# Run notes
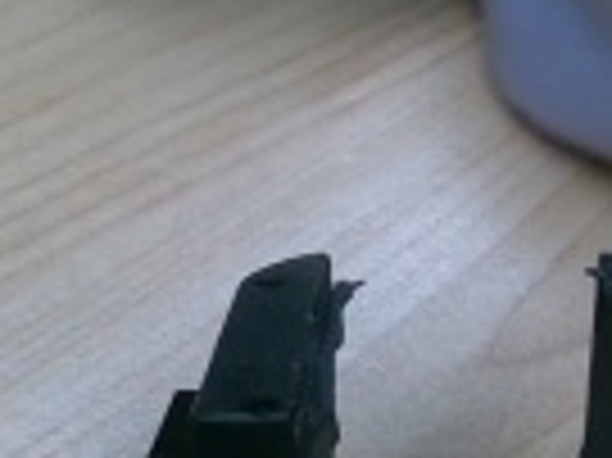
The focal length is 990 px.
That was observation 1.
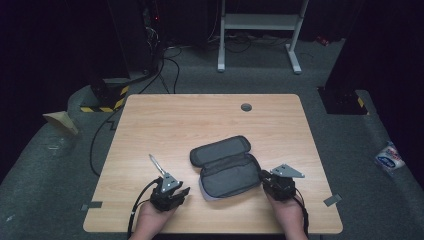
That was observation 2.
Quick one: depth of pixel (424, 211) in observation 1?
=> Maybe 145 millimeters.
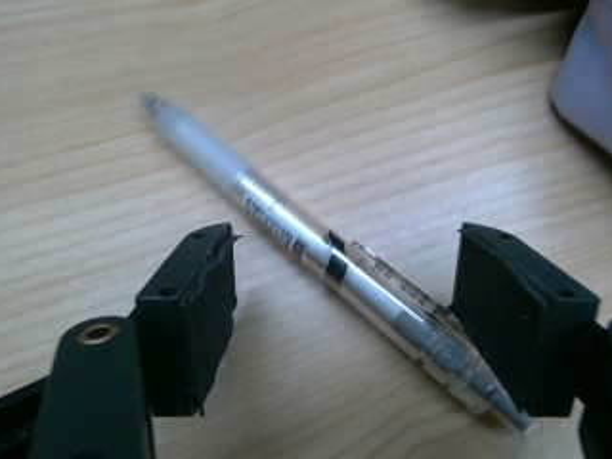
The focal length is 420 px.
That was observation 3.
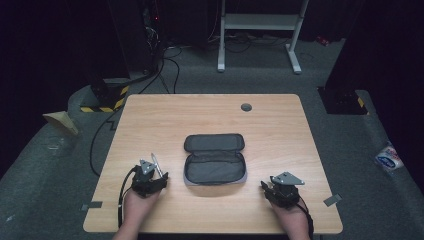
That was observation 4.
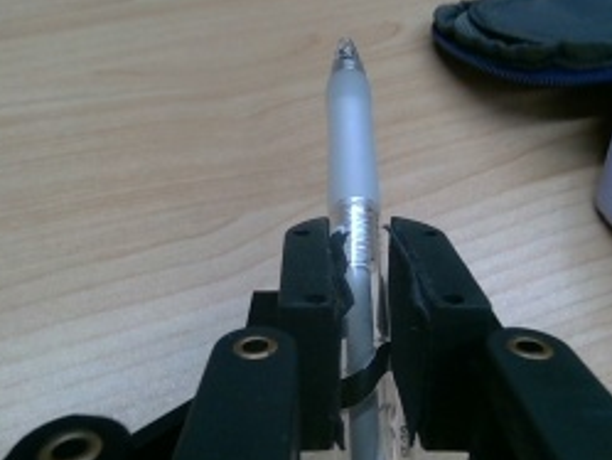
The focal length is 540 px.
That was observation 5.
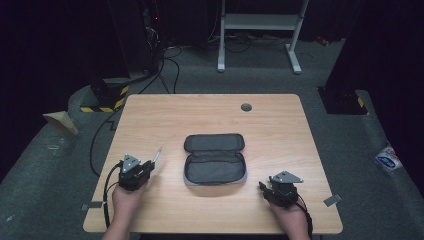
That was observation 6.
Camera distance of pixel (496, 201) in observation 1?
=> It's about 145 millimeters away.
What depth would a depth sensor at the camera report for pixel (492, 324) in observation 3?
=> That's 79 millimeters.
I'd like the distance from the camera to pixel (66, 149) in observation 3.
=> Close to 141 millimeters.
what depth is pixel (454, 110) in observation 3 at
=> Close to 144 millimeters.
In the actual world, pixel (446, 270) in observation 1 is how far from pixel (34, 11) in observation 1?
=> Estimated: 83 millimeters.
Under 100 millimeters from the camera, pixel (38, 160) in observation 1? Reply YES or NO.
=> NO.
